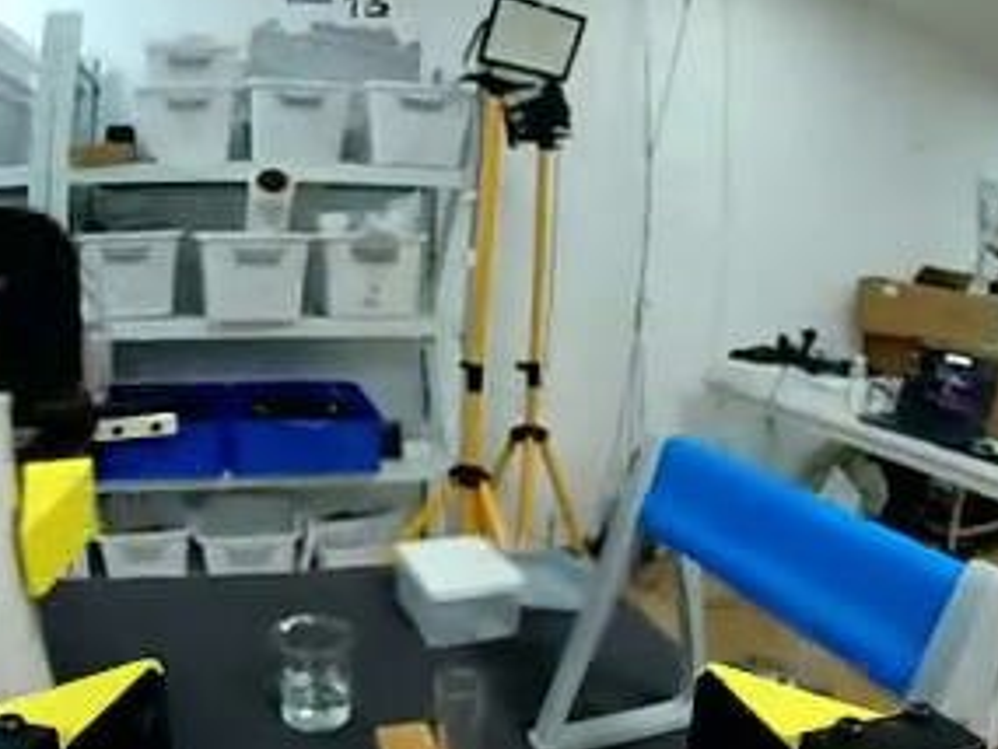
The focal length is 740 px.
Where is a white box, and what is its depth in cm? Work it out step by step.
Position in the image: (253, 271)
Edges: (204, 276), (302, 276)
Size in the image = 302 - 204 = 98 px
Actual size ≈ 25.3 cm
Depth = focal length * actual size / size in the image = 740 * 25.3 / 98 = 191.0 cm
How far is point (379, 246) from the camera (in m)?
1.919
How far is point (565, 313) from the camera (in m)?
2.703
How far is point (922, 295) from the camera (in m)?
2.781
